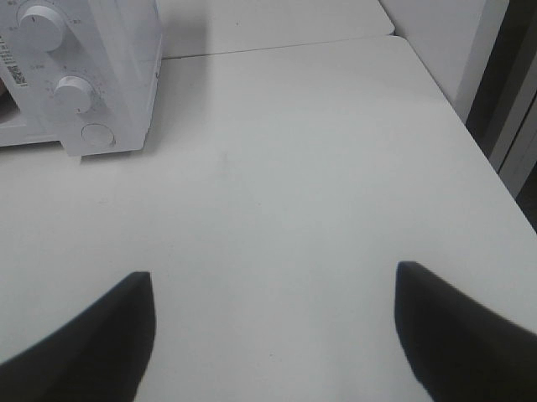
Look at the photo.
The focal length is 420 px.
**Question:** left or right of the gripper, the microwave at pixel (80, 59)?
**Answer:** left

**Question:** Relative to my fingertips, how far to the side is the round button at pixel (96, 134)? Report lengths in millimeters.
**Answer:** 196mm to the left

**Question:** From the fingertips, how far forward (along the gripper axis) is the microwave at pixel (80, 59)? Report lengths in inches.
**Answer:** 13.7in

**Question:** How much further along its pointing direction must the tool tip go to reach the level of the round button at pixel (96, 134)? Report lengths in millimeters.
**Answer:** 389mm

